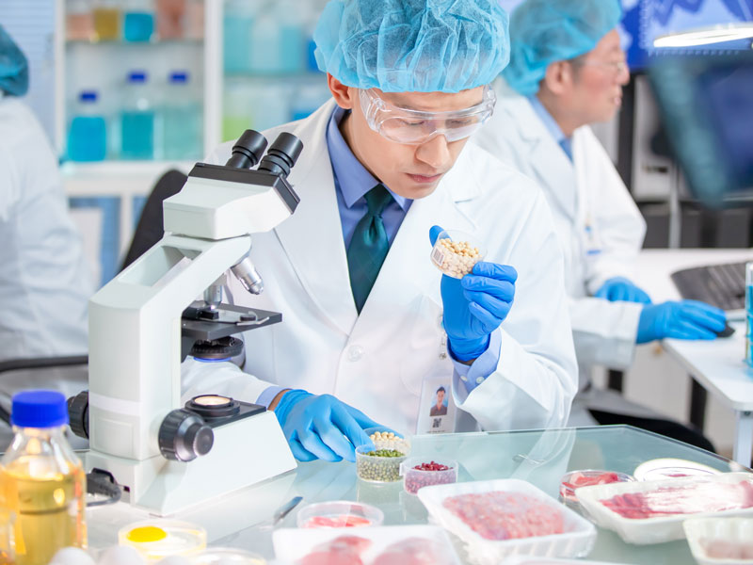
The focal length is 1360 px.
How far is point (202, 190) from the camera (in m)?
1.20
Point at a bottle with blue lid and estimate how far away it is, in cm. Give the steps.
Pixel: (181, 119)
Opposite edges: (180, 71), (183, 159)
Apparent size = √((183 − 180)² + (159 − 71)²) = 88 px
True size ≈ 20.6 cm
Distance = focal length × true size / apparent size = 1360 × 20.6 / 88 = 318.4 cm
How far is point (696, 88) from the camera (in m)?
2.76
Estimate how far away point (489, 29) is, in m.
1.42
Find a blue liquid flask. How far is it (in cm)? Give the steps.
Pixel: (137, 121)
Opposite edges: (136, 71), (137, 158)
Apparent size = √((137 − 136)² + (158 − 71)²) = 87 px
True size ≈ 20.2 cm
Distance = focal length × true size / apparent size = 1360 × 20.2 / 87 = 315.8 cm
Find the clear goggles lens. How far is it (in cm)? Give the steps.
Pixel: (424, 121)
Opposite edges: (366, 120), (490, 116)
Apparent size = √((490 − 366)² + (120 − 116)²) = 124 px
True size ≈ 12.9 cm
Distance = focal length × true size / apparent size = 1360 × 12.9 / 124 = 141.5 cm
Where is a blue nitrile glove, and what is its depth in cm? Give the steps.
Pixel: (474, 305)
Opposite edges: (464, 361), (482, 261)
Apparent size = √((482 − 464)² + (361 − 261)²) = 102 px
True size ≈ 10.5 cm
Distance = focal length × true size / apparent size = 1360 × 10.5 / 102 = 140.0 cm
